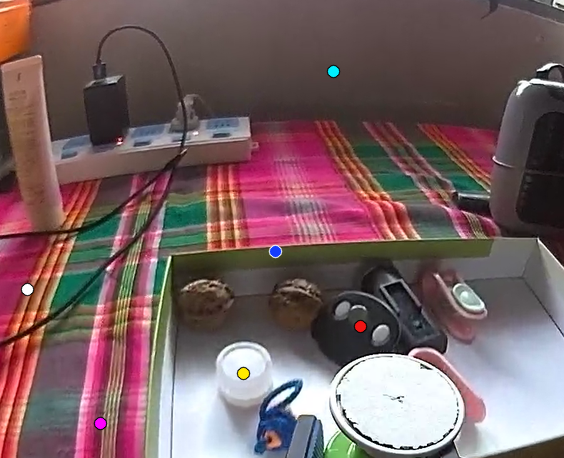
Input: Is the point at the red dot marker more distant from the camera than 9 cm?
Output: Yes.
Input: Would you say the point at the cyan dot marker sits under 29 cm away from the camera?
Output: No.
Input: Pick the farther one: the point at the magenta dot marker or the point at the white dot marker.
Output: The point at the white dot marker.
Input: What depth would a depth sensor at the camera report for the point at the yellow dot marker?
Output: Roughly 19.4 cm.
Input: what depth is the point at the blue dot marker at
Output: Roughly 25.2 cm.
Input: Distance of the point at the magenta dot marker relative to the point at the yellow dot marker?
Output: Roughly 8.0 cm.
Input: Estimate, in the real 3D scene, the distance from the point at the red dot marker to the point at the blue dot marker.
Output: Roughly 6.7 cm.
